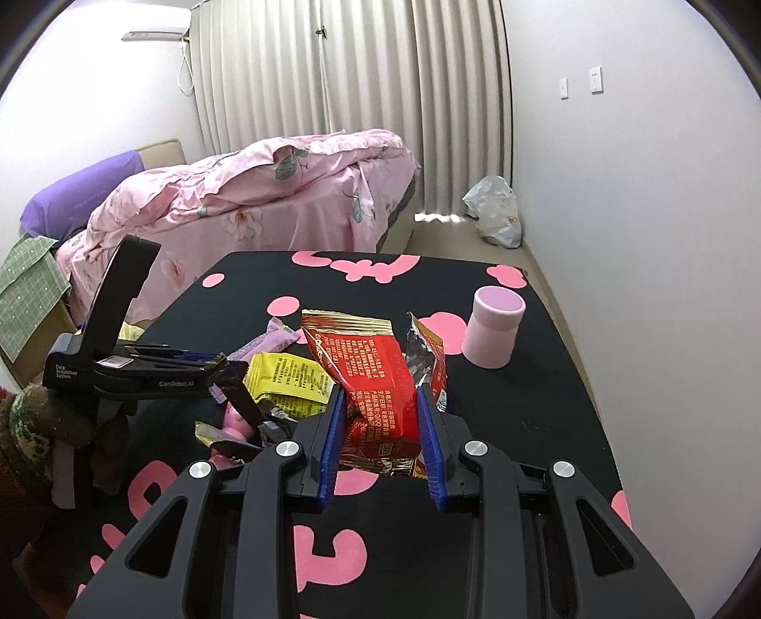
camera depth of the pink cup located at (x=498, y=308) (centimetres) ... 24.4
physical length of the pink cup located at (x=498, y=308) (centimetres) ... 7.9
